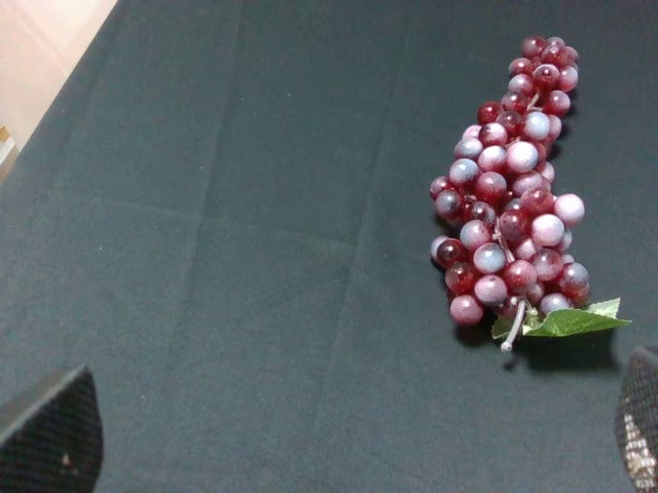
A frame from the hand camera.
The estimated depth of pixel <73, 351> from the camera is 34.8 cm.
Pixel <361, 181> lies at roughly 42.5 cm from the camera.
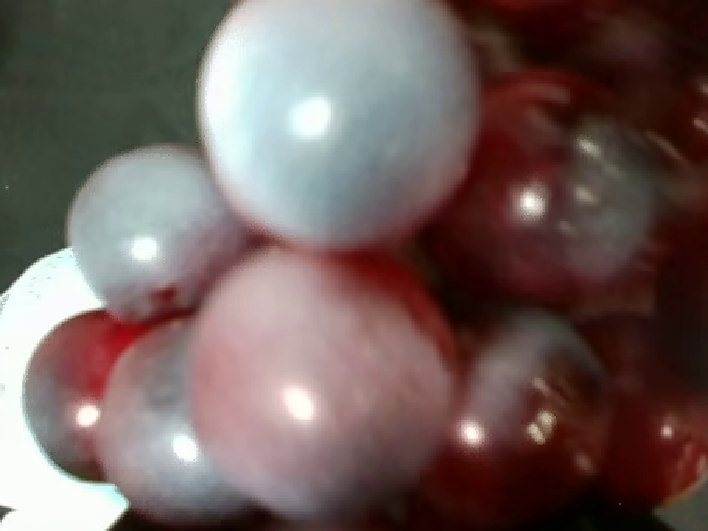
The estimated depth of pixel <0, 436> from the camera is 28.7 cm.
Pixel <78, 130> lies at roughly 37.2 cm from the camera.
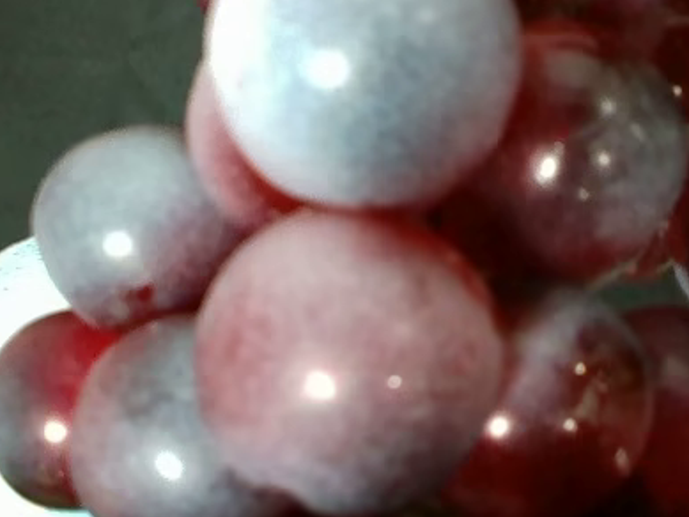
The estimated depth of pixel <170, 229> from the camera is 9.1 cm.
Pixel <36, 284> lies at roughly 28.4 cm from the camera.
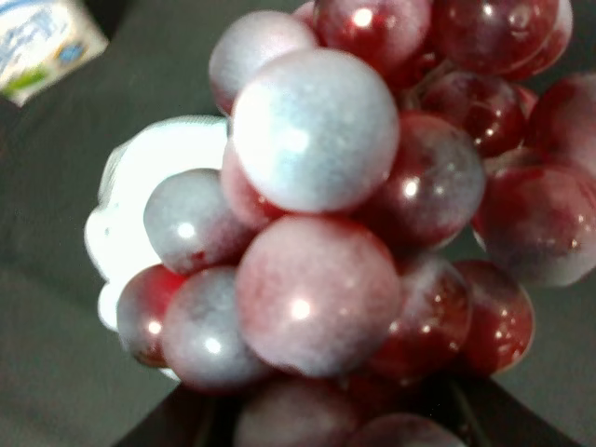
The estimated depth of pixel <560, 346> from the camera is 34.9 cm.
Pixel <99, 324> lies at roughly 35.0 cm from the camera.
